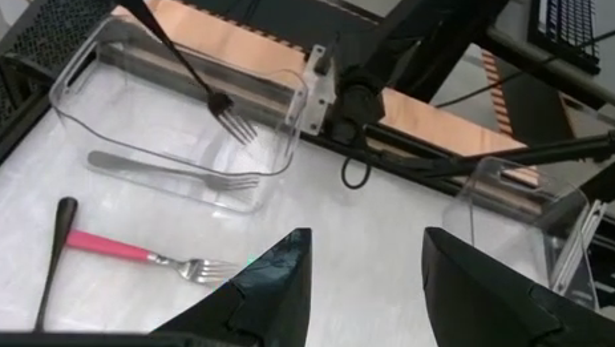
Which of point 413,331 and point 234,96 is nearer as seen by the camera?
point 413,331

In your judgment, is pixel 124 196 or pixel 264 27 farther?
pixel 264 27

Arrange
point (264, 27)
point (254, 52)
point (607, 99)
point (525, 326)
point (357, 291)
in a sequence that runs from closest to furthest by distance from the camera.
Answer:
point (525, 326) → point (357, 291) → point (254, 52) → point (607, 99) → point (264, 27)

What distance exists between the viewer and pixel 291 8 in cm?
216.9

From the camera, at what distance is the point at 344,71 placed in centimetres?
53.8

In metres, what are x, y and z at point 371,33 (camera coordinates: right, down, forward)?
(0.078, -0.171, 0.526)

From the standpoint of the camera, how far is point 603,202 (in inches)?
23.09

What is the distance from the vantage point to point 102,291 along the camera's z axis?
0.449 meters

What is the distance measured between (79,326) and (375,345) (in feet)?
1.027

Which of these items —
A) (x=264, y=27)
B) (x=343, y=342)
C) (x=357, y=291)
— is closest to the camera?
(x=343, y=342)

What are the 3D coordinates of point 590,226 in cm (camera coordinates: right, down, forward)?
(40.0, 7.5, 58.7)

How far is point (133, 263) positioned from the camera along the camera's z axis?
47.2cm

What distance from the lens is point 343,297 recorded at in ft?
1.688

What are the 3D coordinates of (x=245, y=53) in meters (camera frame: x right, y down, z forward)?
(-0.099, -0.191, 0.696)

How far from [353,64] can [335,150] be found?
14.8 cm

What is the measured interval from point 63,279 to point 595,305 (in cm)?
63.9

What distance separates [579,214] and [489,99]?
5.829ft

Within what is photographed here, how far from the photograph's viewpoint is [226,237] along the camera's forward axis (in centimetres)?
51.9

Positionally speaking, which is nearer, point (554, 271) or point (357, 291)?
point (357, 291)

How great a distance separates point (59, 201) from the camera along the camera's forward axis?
48.9cm

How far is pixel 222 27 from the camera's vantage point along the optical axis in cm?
71.8

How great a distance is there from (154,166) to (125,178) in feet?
0.120

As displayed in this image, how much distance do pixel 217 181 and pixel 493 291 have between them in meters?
0.499
